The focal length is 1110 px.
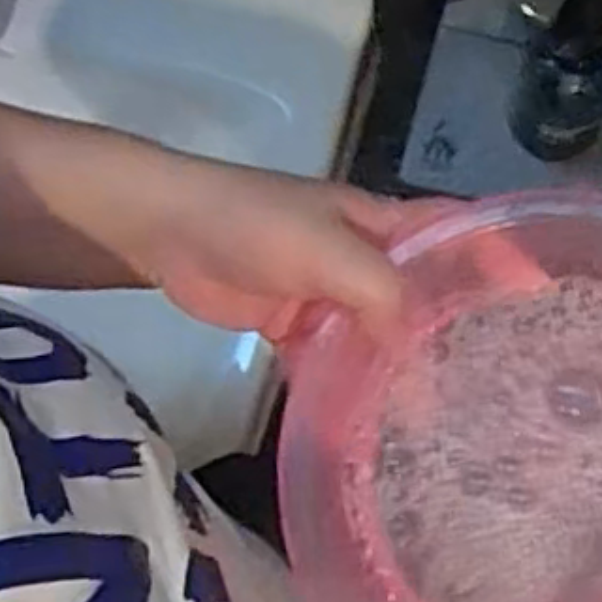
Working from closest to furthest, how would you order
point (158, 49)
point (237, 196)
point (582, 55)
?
point (237, 196) → point (582, 55) → point (158, 49)

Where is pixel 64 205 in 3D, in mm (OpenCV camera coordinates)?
(-91, -38, 447)

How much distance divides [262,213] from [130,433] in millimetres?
109

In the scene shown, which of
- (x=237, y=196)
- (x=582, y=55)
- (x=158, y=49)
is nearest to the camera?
(x=237, y=196)

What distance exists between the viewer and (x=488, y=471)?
442 millimetres

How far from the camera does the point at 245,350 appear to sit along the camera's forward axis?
82.6cm

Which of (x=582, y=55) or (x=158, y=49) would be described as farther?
(x=158, y=49)

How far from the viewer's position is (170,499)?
346 millimetres

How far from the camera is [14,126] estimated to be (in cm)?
44.7

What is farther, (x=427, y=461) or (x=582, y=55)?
(x=582, y=55)

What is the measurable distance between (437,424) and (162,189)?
0.471ft

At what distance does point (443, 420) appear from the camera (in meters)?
0.453

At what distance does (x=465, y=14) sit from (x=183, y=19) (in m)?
0.220

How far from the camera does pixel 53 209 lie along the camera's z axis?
1.471ft

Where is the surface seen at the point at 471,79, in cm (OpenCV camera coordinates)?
(12.0, -15.7, 77.1)

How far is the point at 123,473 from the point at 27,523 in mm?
50

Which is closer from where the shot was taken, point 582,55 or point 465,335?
point 465,335

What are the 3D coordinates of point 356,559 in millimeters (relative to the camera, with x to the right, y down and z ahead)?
(22, 98, 440)

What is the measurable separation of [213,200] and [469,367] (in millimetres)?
126

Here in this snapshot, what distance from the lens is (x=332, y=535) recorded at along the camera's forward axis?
0.442 m

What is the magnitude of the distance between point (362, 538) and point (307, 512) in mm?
23

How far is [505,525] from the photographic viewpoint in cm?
43.8

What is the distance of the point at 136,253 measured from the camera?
17.60 inches
